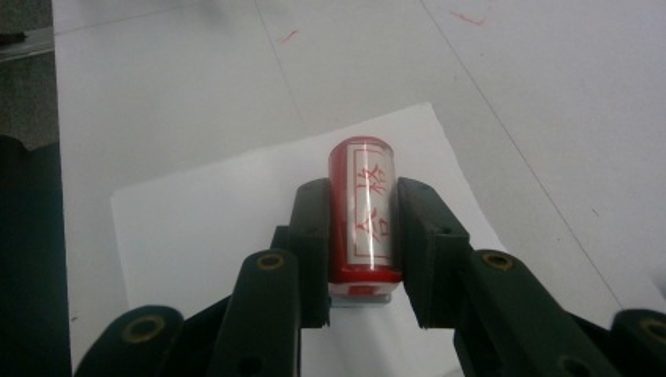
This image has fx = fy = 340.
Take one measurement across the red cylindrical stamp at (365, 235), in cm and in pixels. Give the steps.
Actual size ≈ 4.5 cm
Edges: (365, 137), (365, 296)
Apparent size = 296 - 137 = 159 px
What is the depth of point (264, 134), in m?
0.159
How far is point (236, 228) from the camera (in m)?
0.139
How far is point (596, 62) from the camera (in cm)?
18.4
